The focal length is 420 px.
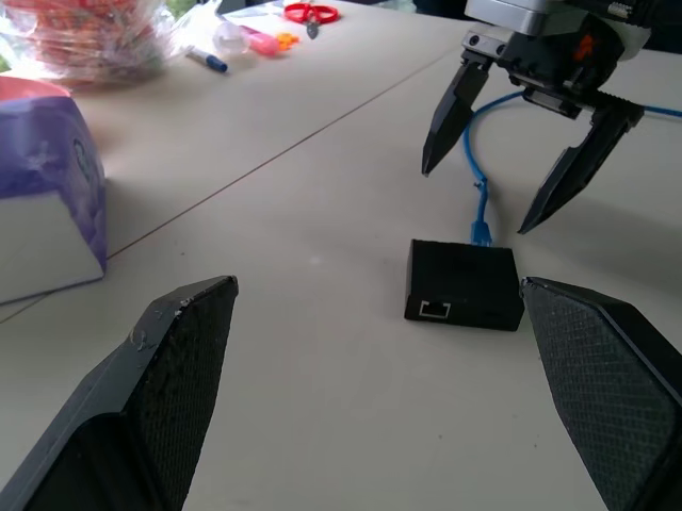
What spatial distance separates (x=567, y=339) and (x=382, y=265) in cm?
16.8

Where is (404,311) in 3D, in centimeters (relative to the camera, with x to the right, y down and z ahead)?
(3.4, 2.9, 22.6)

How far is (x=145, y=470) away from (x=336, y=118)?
1.223ft

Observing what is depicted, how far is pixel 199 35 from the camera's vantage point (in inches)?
20.54

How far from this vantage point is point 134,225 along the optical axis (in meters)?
0.28

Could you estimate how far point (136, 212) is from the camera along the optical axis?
29.1cm

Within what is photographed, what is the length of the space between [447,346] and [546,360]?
0.12 meters

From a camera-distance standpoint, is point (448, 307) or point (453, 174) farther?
point (453, 174)

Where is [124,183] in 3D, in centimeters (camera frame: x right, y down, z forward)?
(-16.4, -5.5, 31.7)

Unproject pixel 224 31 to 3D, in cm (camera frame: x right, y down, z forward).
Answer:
(-14.1, -27.3, 50.5)

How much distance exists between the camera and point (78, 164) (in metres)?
0.24

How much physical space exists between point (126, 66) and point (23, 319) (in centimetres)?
33.4

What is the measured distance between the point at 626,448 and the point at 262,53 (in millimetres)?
567

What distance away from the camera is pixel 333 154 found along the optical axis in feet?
1.14

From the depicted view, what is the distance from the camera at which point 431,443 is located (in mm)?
172

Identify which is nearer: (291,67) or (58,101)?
(58,101)

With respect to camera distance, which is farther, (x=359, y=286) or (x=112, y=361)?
(x=359, y=286)

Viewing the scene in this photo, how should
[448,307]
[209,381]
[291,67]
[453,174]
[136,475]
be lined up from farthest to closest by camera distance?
1. [291,67]
2. [453,174]
3. [448,307]
4. [209,381]
5. [136,475]

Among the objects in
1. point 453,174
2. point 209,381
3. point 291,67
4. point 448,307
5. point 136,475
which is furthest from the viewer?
point 291,67

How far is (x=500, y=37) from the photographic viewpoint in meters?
0.25

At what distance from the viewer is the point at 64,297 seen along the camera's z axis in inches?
9.25

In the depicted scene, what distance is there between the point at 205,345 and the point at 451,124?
0.24 metres

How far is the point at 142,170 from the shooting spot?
12.97 inches
